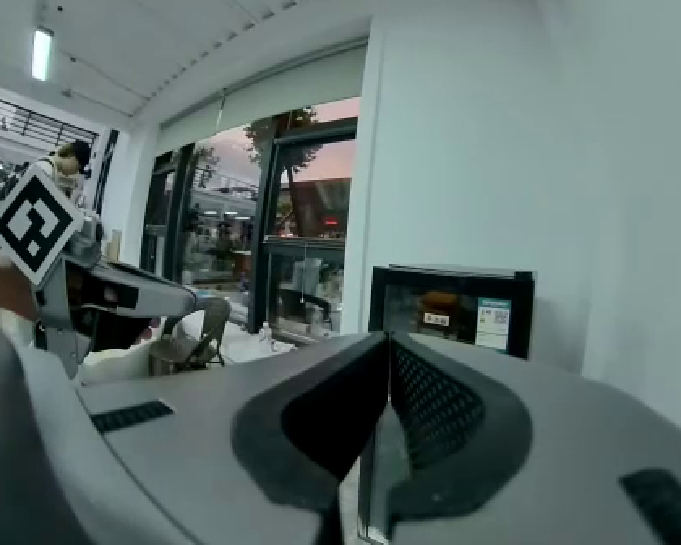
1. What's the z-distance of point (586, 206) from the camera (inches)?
Approx. 22.8 in.
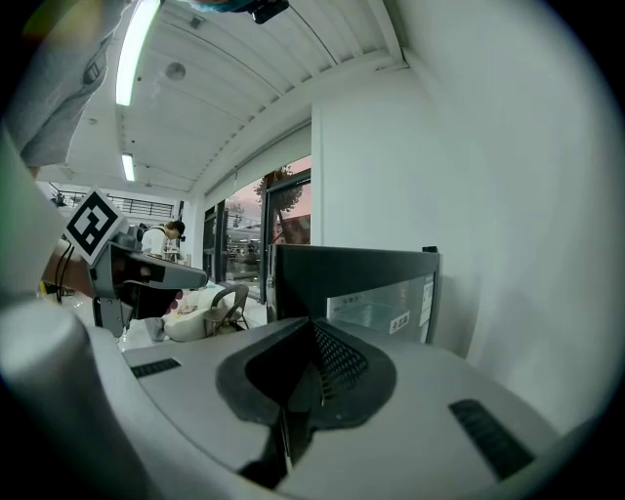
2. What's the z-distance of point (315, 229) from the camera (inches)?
Approx. 41.5 in.
